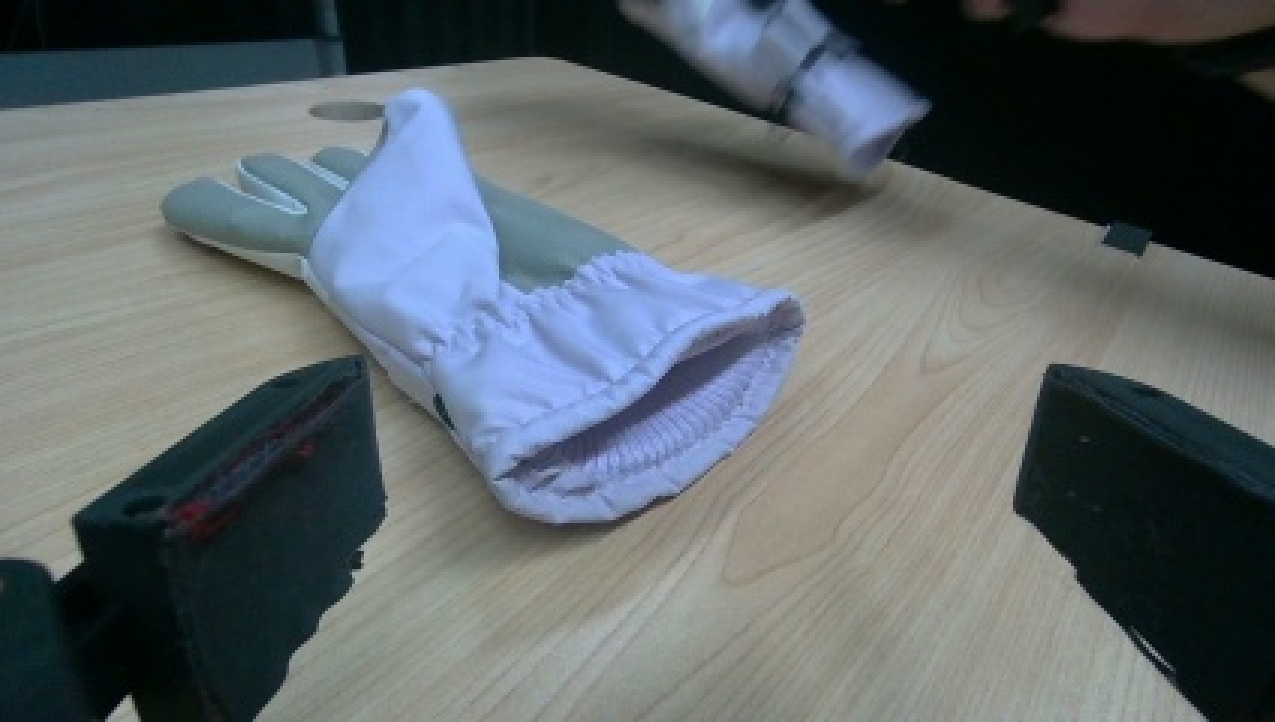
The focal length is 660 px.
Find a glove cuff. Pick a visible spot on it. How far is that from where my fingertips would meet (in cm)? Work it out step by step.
Where the fingertips would meet: at (693, 404), depth ≈ 11.4 cm
Glove cuff: at (608, 383), depth ≈ 15.9 cm
Forward = object depth − fingertip depth = 15.9 − 11.4 = 4.5 cm
Right of the fingertips ≈ -1.7 cm
Down from the fingertips ≈ -0.2 cm
Straight-line distance = √(forward² + right² + down²) = √(4.5² + (-1.7)² + (-0.2)²) = 4.8 cm
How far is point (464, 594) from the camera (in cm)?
14.6
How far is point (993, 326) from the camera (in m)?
0.28
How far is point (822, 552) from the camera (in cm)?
16.7
